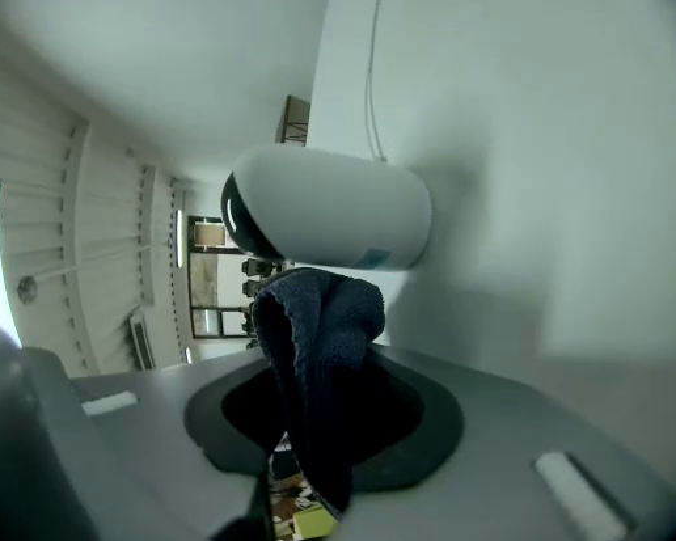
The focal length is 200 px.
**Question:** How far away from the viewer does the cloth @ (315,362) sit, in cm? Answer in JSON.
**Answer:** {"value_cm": 7.8}

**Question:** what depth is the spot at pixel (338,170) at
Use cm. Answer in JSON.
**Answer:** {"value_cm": 9.0}

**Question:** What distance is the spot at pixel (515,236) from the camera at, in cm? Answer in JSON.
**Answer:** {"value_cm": 6.3}

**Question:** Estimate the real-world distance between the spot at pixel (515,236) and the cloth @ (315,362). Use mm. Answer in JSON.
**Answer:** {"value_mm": 94}

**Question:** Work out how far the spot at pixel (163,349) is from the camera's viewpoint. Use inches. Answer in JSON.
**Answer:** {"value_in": 113.6}

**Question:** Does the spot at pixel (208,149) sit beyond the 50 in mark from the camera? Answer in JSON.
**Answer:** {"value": true}

